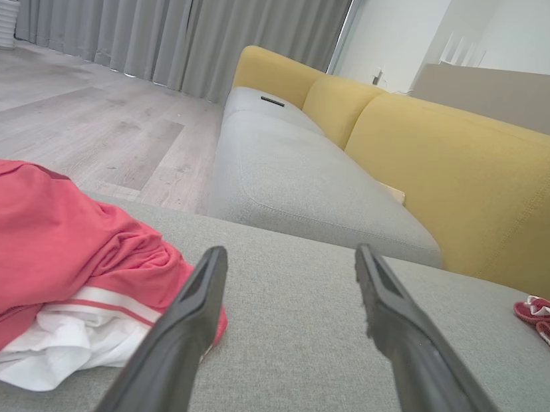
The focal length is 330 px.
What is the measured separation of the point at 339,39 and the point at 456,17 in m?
1.898

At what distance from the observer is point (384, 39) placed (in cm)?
240.3

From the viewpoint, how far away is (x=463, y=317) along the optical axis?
1.351 feet

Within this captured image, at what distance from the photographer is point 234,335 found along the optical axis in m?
0.265

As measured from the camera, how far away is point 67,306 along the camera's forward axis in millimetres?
211

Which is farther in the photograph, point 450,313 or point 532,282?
point 532,282

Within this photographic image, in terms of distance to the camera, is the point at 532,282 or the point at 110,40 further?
the point at 110,40

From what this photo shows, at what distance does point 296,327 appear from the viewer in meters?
0.294

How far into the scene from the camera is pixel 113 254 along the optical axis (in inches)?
9.22

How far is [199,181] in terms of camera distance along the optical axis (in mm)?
1541

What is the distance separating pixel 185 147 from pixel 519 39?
1810 mm

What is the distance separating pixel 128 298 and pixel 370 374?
20.7cm

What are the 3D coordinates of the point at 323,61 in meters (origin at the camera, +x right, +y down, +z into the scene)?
(0.532, -1.569, 3.603)

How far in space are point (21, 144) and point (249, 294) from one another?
4.567 feet

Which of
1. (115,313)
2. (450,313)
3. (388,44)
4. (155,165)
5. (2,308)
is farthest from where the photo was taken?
(388,44)

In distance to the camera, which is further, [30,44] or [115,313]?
[30,44]

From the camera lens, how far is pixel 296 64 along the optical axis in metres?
2.791

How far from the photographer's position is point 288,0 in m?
3.337

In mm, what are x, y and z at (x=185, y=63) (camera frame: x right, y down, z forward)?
(-919, -1467, 3469)

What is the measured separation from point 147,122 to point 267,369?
7.011ft

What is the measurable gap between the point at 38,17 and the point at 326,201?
3.769 meters

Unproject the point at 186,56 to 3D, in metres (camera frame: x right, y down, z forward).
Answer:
(-0.898, -1.530, 3.443)

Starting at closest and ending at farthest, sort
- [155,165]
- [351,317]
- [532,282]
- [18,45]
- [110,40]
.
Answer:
[351,317], [532,282], [155,165], [18,45], [110,40]
